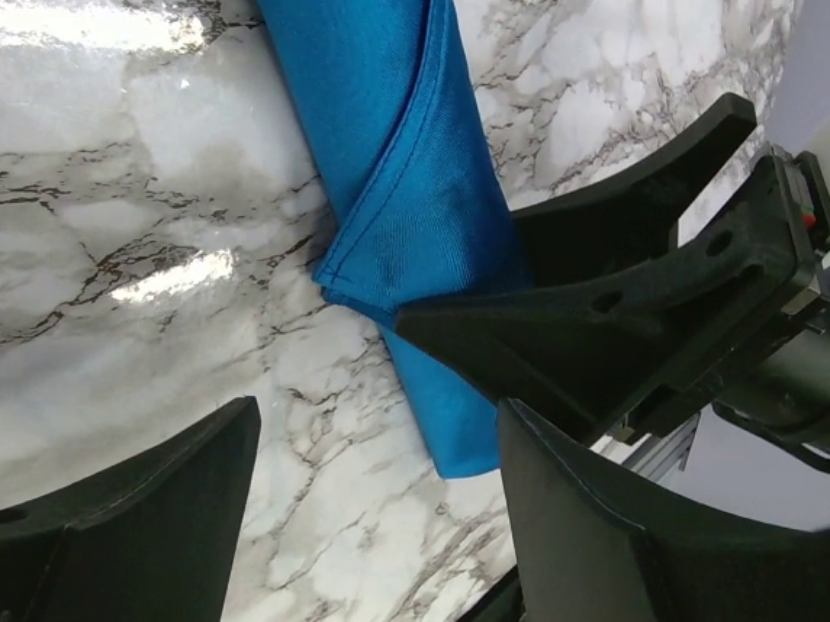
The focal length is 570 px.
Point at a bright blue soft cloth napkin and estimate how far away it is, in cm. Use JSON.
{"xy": [372, 52], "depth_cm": 15.3}
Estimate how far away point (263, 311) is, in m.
0.20
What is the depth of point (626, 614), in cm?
6.7
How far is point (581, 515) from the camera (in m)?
0.08
